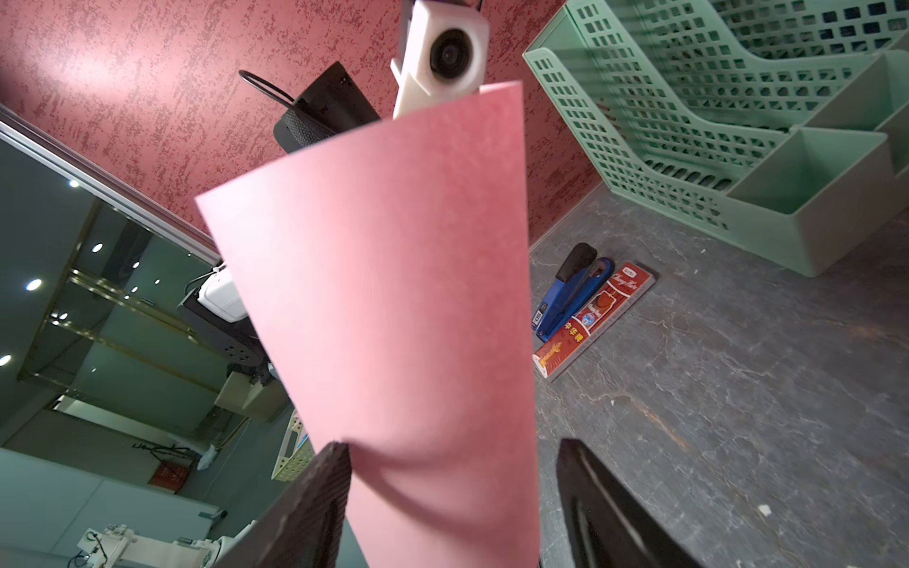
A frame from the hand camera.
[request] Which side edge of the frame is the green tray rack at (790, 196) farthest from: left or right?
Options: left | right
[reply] left
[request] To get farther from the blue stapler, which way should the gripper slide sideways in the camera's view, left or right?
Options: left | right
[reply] left
